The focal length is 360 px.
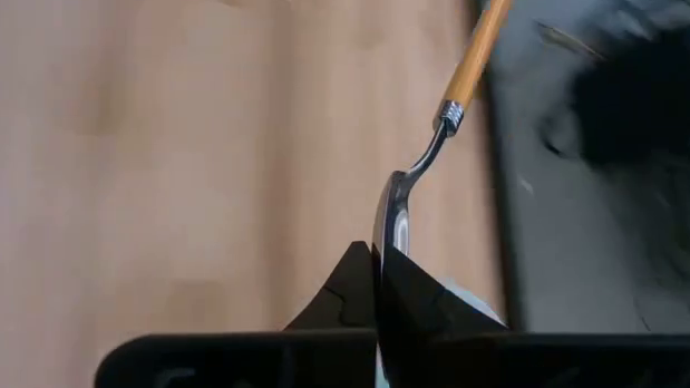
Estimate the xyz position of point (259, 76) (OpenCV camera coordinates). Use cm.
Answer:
(-7.8, -10.7, 33.1)

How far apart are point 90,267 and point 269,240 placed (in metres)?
0.124

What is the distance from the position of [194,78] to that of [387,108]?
0.195 metres

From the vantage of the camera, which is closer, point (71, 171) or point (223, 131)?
point (71, 171)

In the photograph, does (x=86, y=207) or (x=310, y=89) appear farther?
(x=310, y=89)

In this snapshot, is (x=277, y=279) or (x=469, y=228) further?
(x=469, y=228)

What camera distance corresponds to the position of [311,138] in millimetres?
343

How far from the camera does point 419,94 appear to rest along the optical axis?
16.68 inches

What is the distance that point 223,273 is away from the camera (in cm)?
28.0

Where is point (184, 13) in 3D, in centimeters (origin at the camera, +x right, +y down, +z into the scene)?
(-13.8, -15.5, 31.0)

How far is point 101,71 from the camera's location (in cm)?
27.0

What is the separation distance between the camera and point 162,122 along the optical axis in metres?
0.283

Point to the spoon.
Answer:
(395, 210)

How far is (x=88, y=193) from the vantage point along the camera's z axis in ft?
0.820

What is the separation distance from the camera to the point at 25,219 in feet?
0.758

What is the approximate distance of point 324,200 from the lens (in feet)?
1.101

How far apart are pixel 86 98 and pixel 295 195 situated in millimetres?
172

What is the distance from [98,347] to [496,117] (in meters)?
0.467
